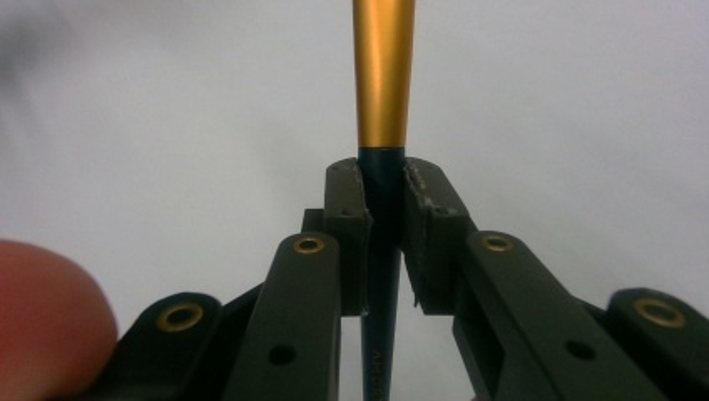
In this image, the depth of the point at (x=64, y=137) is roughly 0.27m.
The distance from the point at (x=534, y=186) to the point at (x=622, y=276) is 0.06m.
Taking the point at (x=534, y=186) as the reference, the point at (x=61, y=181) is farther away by 0.05m.
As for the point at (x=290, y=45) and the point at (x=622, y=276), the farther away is the point at (x=290, y=45).
